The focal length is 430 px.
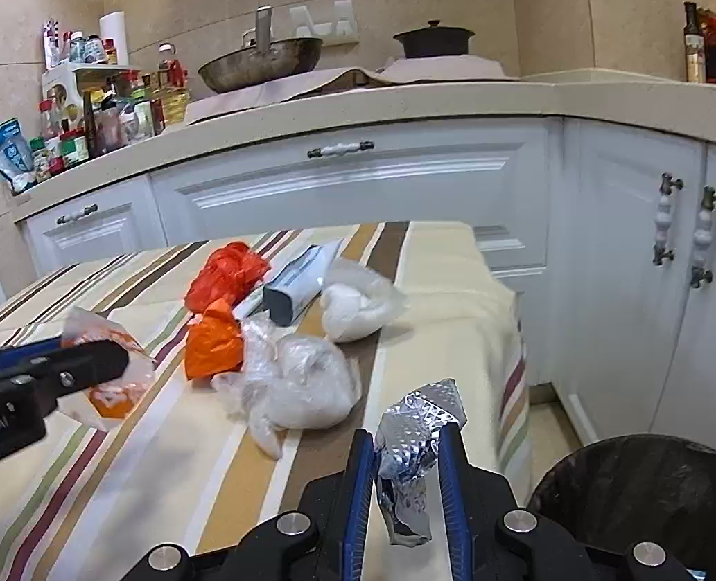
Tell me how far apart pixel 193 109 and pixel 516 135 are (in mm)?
695

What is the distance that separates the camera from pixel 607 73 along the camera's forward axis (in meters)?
0.689

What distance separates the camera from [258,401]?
192mm

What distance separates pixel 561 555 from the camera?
0.059 meters

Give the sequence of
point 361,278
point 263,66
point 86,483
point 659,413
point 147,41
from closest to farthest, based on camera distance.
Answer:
point 86,483
point 361,278
point 659,413
point 263,66
point 147,41

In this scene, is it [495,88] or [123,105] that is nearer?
[495,88]

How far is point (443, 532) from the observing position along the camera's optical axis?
5.23 inches

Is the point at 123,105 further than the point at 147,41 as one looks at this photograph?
No

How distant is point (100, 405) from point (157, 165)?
2.332 feet

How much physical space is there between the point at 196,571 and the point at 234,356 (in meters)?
0.177

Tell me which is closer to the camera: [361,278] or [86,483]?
[86,483]

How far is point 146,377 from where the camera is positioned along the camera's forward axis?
16.4 cm

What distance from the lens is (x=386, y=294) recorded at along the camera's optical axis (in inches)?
9.82

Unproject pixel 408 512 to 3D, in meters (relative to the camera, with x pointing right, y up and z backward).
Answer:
(0.014, -0.065, -0.112)

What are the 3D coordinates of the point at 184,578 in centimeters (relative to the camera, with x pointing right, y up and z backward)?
(-3.4, -5.1, -6.0)

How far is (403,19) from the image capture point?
109.3 centimetres

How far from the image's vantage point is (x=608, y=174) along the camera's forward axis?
566 mm

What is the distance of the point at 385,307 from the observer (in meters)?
0.248

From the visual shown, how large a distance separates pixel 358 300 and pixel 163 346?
0.166m

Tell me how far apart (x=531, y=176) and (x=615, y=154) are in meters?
0.219

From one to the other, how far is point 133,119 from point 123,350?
3.020ft

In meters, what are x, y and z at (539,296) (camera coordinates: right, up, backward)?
(0.383, -0.008, -0.847)

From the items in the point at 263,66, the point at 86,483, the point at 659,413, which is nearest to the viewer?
the point at 86,483
